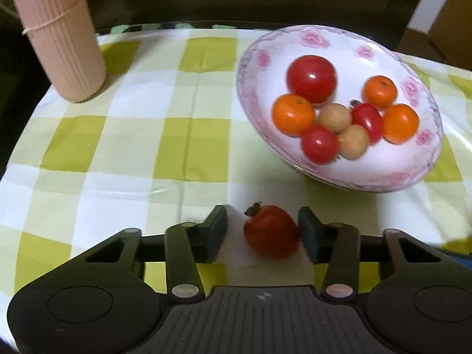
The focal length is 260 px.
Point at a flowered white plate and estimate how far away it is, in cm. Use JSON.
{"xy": [370, 162], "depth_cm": 19.8}
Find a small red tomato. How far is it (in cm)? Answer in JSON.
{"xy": [270, 232], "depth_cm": 13.8}
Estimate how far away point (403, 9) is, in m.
0.292
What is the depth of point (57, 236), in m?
0.139
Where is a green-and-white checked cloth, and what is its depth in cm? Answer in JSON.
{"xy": [125, 127], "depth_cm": 19.6}
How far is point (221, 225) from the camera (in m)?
0.139
